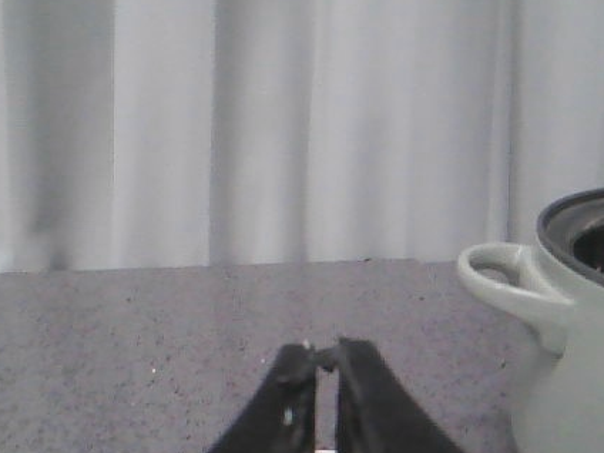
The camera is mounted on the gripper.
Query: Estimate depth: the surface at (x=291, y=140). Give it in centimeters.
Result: 67.3 centimeters or so.
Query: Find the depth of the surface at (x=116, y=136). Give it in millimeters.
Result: About 648 millimeters.
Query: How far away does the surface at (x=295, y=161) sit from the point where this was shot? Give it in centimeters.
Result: The camera is 68.1 centimeters from the surface at (x=295, y=161).
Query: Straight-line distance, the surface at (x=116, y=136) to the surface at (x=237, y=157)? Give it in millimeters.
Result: I get 111 millimeters.
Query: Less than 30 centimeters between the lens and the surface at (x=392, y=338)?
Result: no
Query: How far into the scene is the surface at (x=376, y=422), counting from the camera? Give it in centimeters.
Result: It's about 8.5 centimeters away.
